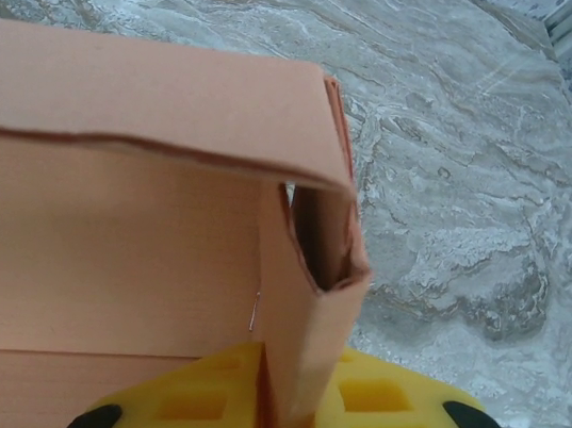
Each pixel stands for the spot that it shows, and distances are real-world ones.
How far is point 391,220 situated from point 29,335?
280mm

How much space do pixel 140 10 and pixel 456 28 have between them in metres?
0.361

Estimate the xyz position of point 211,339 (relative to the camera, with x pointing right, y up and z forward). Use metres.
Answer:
(-0.026, -0.043, 0.144)

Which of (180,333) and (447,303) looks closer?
(180,333)

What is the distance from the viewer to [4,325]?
13.0cm

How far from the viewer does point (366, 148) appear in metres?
0.370

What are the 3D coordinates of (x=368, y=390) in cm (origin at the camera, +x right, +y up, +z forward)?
(1.4, -3.1, 7.3)

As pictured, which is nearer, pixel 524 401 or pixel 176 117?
pixel 176 117

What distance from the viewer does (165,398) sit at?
7.0cm

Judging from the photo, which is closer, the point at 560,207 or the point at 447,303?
the point at 447,303

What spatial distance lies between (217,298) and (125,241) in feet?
0.114

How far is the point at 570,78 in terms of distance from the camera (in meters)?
0.600

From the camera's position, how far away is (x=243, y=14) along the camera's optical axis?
0.371 meters

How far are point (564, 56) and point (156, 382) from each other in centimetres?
73.9

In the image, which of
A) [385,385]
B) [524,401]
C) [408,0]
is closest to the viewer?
[385,385]

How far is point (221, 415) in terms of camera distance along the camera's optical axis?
6.4 centimetres

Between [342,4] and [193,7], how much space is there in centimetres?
16.3

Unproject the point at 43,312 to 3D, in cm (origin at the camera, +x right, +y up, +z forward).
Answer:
(-7.6, -3.1, 12.9)

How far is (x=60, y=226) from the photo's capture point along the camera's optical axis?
0.115m

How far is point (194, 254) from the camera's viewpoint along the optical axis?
0.125m

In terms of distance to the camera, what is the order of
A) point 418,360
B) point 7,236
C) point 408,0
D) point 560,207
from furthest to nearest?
1. point 408,0
2. point 560,207
3. point 418,360
4. point 7,236

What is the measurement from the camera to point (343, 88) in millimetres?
384

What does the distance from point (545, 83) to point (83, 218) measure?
1.893 feet
